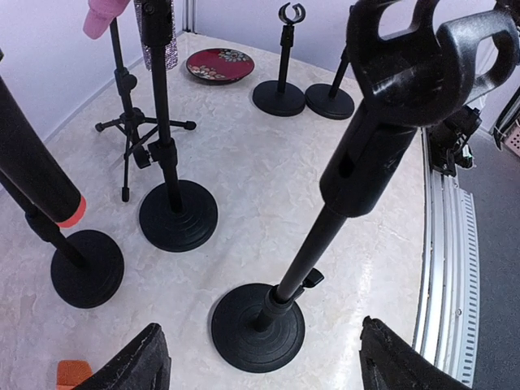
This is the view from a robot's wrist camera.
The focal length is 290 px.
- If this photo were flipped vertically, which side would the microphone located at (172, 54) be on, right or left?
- Left.
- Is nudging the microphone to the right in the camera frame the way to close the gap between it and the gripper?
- Yes.
